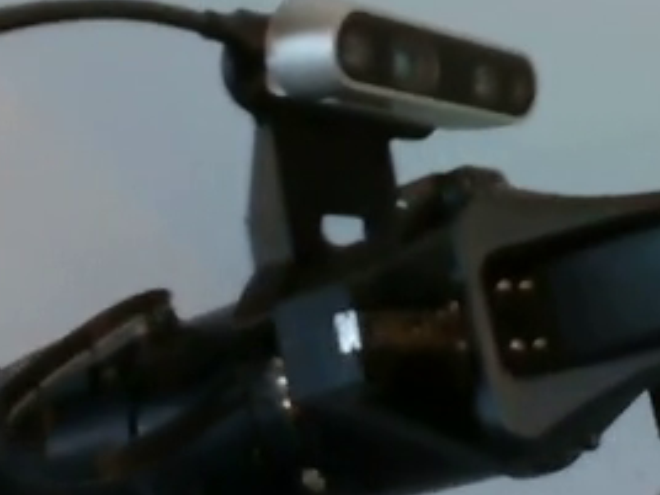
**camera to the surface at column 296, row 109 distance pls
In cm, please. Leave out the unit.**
32.0

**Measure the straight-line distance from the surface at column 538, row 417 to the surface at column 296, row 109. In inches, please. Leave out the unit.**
3.5

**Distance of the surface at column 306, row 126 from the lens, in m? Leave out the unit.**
0.321

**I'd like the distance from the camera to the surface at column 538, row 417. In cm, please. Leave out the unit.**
27.5

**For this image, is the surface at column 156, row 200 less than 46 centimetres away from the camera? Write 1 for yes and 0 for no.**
0

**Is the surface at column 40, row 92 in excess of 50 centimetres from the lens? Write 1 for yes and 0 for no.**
1

